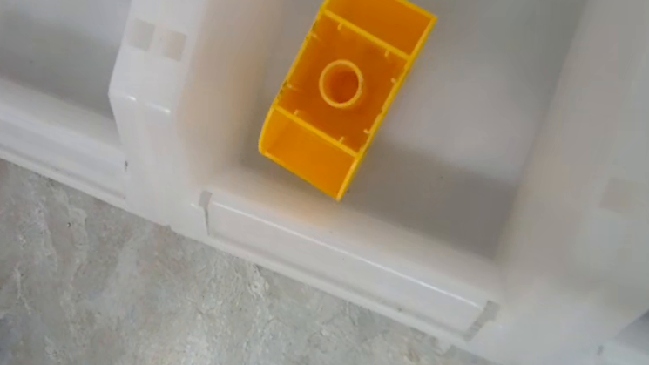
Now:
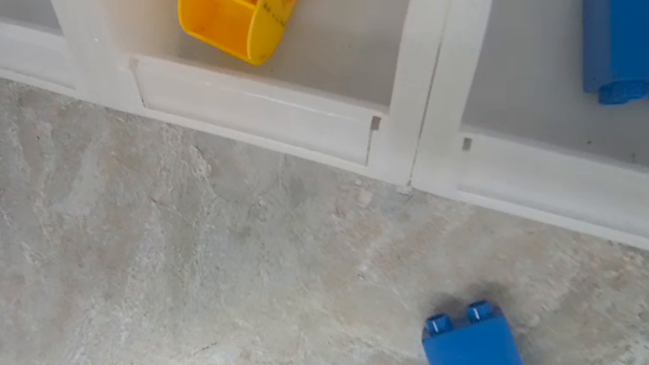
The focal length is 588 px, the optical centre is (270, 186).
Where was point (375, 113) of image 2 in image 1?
[490, 298]
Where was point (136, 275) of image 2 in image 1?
out of view
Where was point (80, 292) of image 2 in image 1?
out of view
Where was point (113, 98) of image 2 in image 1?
[173, 222]
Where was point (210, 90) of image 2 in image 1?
[294, 239]
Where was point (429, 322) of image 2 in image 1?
out of view
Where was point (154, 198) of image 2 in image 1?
[201, 309]
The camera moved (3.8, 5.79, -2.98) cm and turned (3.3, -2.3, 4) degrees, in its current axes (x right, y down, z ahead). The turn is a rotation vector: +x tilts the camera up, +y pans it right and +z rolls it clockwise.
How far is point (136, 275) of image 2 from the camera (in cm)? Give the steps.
Same point in image 1: out of view, so can't triangulate
Estimated depth ≈ 27.2 cm
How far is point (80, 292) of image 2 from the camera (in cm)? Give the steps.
Same point in image 1: out of view, so can't triangulate
Estimated depth ≈ 28.0 cm
